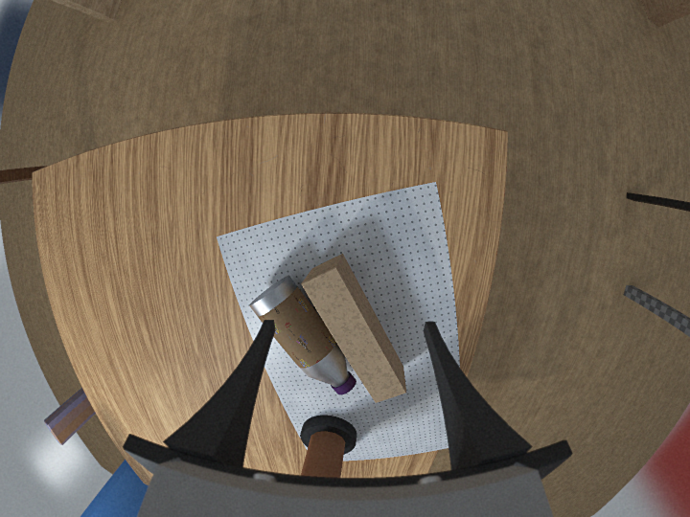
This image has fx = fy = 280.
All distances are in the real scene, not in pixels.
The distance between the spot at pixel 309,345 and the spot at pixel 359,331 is 5.7 cm.
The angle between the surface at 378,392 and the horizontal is 0 deg.
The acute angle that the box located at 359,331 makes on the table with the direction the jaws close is 62 deg.
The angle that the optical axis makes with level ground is 74 deg.
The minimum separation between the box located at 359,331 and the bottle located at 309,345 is 0.8 cm.
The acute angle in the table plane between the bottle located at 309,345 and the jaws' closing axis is 55 deg.
